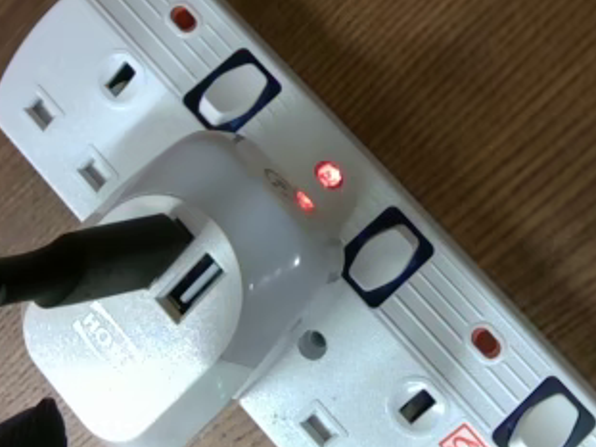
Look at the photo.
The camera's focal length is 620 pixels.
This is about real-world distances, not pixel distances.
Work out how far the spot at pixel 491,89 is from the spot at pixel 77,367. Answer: Roughly 11.6 cm
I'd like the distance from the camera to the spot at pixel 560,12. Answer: Roughly 14.6 cm
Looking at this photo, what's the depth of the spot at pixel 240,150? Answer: Roughly 12.7 cm
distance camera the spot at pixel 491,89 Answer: Roughly 15.3 cm
